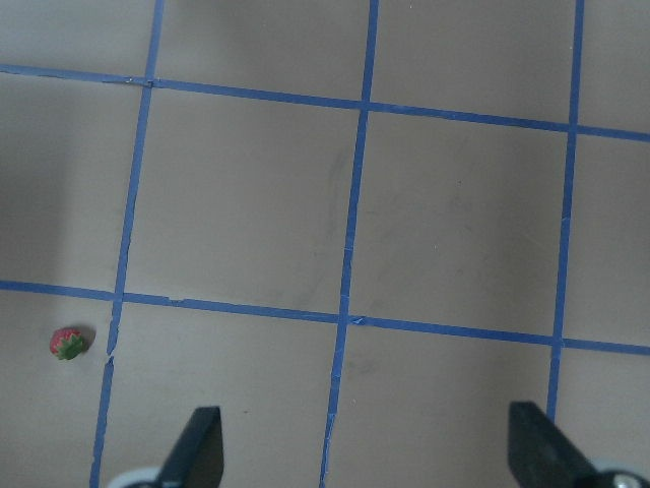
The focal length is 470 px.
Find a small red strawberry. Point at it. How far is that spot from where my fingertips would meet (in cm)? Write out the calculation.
Where the fingertips would meet: at (362, 415), depth ≈ 16.0 cm
Small red strawberry: at (66, 345), depth ≈ 47.8 cm
Ahead = object depth - fingertip depth = 47.8 - 16.0 = 31.8 cm
Right of the fingertips ≈ -27.6 cm
Down from the fingertips ≈ 4.3 cm
Straight-line distance = √(ahead² + right² + down²) = √(31.8² + (-27.6)² + 4.3²) = 42.3 cm
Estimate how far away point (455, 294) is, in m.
0.515
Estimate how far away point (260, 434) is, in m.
0.504
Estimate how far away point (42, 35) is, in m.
0.517
